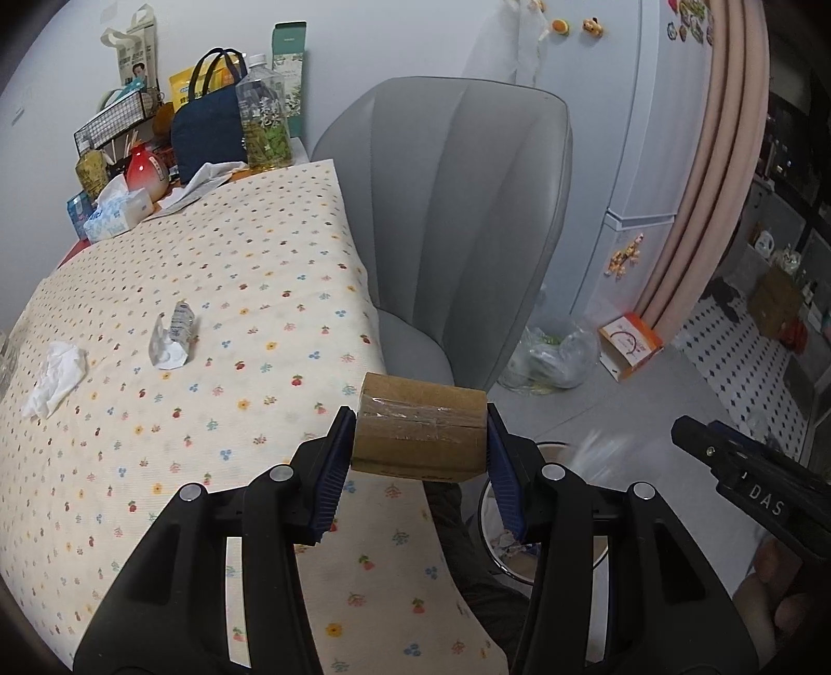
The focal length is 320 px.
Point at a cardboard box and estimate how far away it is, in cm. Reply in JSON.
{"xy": [416, 430], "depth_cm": 10.1}
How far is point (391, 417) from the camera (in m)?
0.102
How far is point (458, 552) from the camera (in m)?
0.230
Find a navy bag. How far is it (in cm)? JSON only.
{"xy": [206, 132], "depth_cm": 43.1}
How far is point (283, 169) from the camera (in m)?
0.446
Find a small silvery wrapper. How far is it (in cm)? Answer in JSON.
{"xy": [169, 350], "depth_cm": 19.5}
